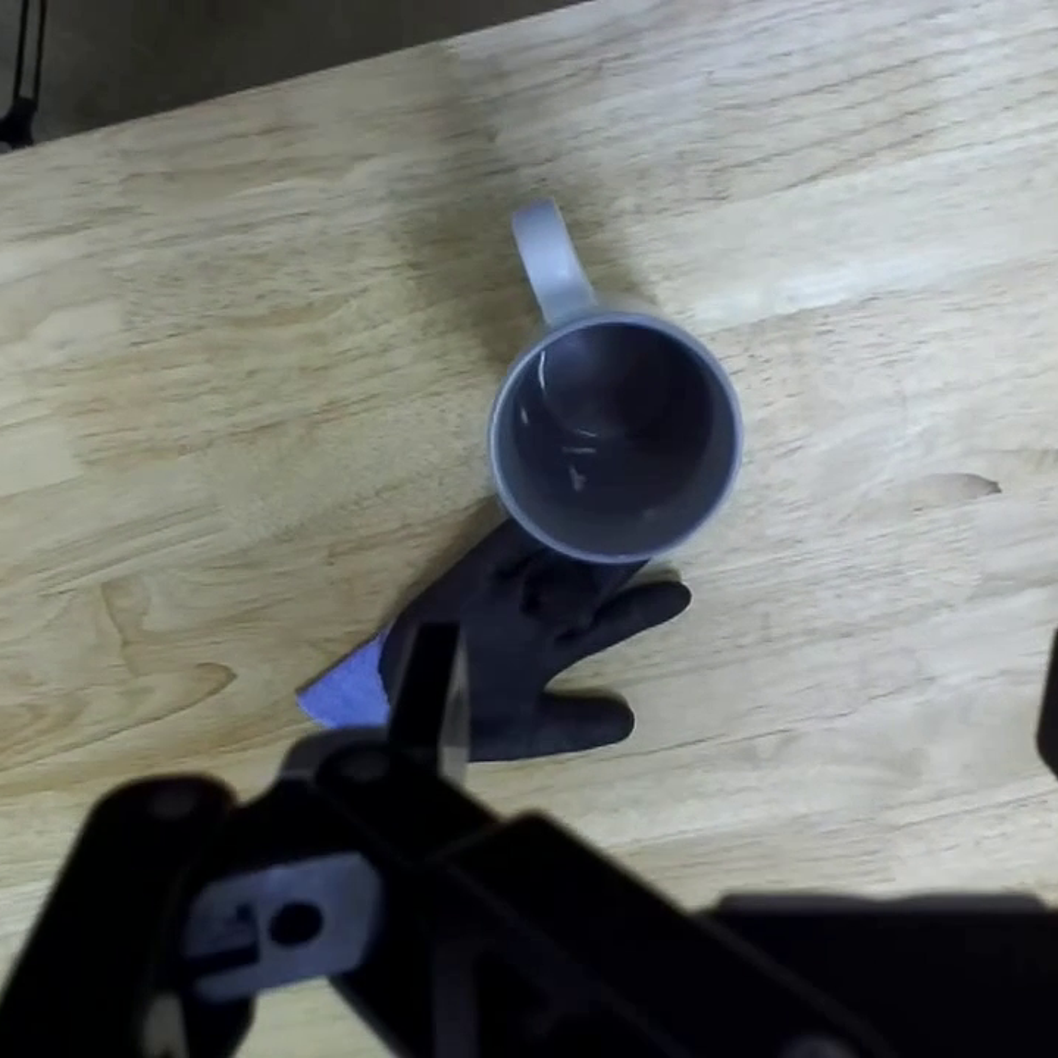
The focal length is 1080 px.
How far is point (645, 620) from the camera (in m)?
0.499
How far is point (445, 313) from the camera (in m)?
0.466
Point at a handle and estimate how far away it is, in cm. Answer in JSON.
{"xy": [550, 262], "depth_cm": 35.6}
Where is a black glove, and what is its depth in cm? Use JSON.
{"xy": [544, 607], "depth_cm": 49.4}
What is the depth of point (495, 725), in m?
0.519
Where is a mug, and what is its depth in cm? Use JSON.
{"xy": [616, 420], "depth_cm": 47.6}
